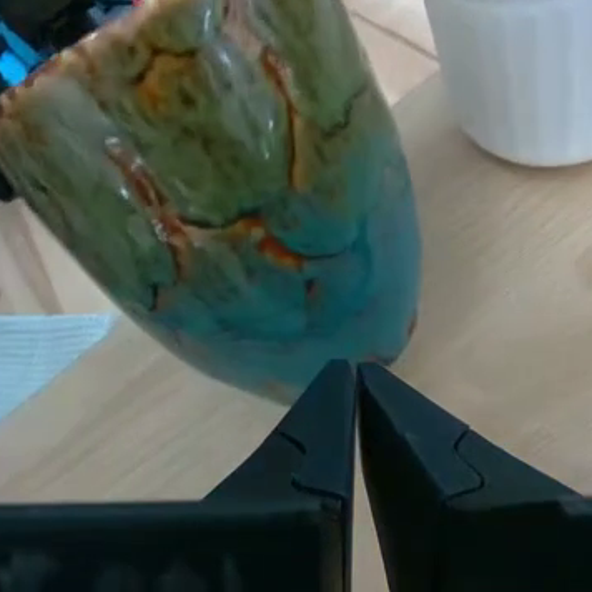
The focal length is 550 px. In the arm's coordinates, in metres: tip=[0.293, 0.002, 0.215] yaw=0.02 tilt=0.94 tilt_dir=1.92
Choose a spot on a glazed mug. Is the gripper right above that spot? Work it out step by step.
Glazed mug: at (193, 142)
Spot straight below the gripper: (451, 465)
Error right in the image ~ -0.023 m
Error up in the image ~ 0.042 m
Image right, in the arm's axes = (cos(yaw), sin(yaw)) = (cos(0.02), sin(0.02)) = (1.000, 0.020)
Image up, in the arm's axes = (-sin(yaw), cos(yaw)) = (-0.020, 1.000)
Move = error right * image right + error up * image up = -0.023 * (1.000, 0.020) + 0.042 * (-0.020, 1.000) = (-0.024, 0.042) m
Goal = tip + move = (0.293, 0.002) + (-0.024, 0.042) = (0.269, 0.044) m
Length of the move = sqrt((-0.024)**2 + 0.042**2) = 0.048 m
Lined up (within 0.02 m)? 0.048 >= 0.02, so no
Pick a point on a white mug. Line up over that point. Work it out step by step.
White mug: at (562, 62)
Spot straight below the gripper: (451, 465)
Error right in the image ~ 0.056 m
Error up in the image ~ 0.100 m
Image right, in the arm's axes = (cos(yaw), sin(yaw)) = (cos(0.02), sin(0.02)) = (1.000, 0.020)
Image up, in the arm's axes = (-sin(yaw), cos(yaw)) = (-0.020, 1.000)
Move = error right * image right + error up * image up = 0.056 * (1.000, 0.020) + 0.100 * (-0.020, 1.000) = (0.054, 0.101) m
Goal = tip + move = (0.293, 0.002) + (0.054, 0.101) = (0.347, 0.103) m
Length of the move = sqrt(0.054**2 + 0.101**2) = 0.115 m
Lined up before moving (within 0.02 m)? 0.115 >= 0.02, so no
